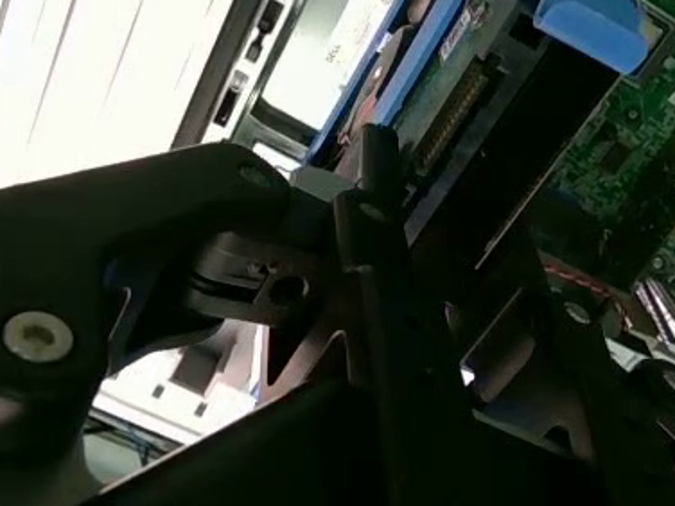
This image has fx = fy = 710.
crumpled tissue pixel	Not found.
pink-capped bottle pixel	Not in frame.
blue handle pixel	(591,8)
